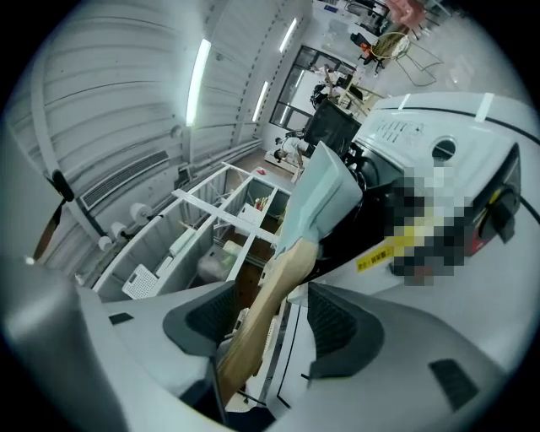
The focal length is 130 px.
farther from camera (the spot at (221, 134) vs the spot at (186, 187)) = the spot at (221, 134)
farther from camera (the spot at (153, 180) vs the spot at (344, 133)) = the spot at (153, 180)
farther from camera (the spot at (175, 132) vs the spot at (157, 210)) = the spot at (157, 210)
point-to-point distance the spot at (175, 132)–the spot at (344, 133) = 6.5 feet
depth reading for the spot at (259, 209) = 5.0 feet
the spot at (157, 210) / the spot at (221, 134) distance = 7.6 feet
